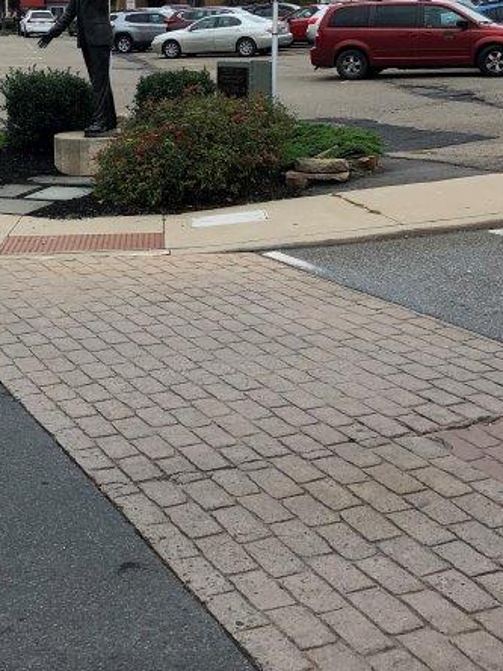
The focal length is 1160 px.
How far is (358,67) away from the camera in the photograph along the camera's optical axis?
2532 centimetres

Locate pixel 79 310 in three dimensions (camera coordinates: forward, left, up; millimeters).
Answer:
(7234, 1078, 154)

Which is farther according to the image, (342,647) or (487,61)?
(487,61)

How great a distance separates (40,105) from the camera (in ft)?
41.8

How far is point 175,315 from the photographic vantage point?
7.10 meters

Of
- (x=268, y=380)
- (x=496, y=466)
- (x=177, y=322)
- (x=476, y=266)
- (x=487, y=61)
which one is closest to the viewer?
(x=496, y=466)

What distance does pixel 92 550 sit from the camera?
4.04m

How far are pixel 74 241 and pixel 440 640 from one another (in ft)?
21.0

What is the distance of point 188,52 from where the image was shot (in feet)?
119

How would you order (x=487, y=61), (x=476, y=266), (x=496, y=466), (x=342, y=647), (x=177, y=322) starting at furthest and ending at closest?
(x=487, y=61) > (x=476, y=266) > (x=177, y=322) > (x=496, y=466) > (x=342, y=647)

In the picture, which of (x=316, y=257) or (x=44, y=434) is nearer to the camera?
(x=44, y=434)

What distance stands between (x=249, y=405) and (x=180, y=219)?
16.1 feet

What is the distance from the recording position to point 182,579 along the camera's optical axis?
3.87 m

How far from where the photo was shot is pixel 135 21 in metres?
42.3

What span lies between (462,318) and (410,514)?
2.84m

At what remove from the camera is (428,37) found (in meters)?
24.6

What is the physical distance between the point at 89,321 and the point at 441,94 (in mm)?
15374

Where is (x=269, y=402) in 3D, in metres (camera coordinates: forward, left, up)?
(5.51, -0.08, -0.30)

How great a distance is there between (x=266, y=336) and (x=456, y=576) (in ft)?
9.39

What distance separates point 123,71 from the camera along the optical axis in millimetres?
31566

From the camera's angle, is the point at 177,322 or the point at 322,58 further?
the point at 322,58

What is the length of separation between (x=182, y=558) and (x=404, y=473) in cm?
111

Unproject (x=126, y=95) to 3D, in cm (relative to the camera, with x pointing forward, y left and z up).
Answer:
(2261, 248, 476)
